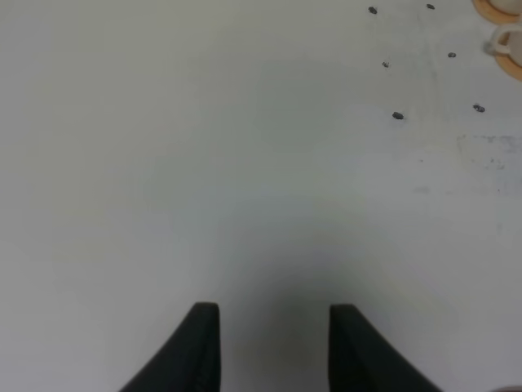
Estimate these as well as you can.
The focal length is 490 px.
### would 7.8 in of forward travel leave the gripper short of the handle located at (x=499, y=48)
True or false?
true

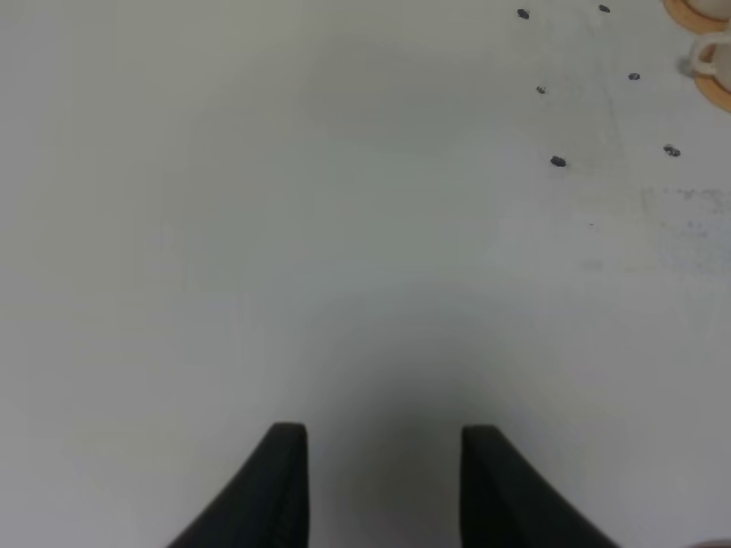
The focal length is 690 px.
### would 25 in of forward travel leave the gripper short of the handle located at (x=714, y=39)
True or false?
false

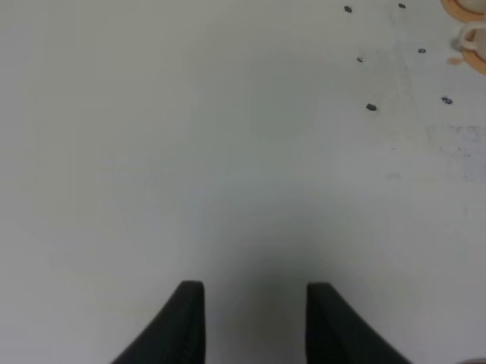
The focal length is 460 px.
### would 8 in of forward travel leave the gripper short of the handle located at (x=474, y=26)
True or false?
true

